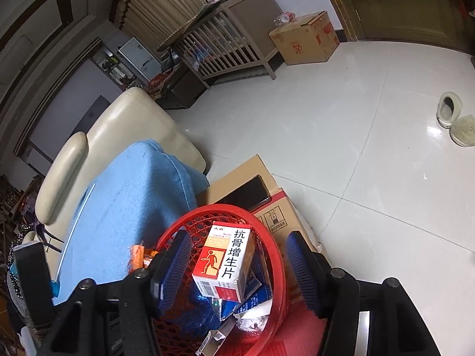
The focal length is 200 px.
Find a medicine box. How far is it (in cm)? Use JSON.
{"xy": [225, 264], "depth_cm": 18.8}
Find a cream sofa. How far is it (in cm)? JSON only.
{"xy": [128, 119], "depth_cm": 83.4}
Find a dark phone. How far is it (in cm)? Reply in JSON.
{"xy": [246, 191], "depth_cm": 44.4}
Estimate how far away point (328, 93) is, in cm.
114.6
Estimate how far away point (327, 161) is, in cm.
88.7
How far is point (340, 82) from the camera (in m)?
1.136
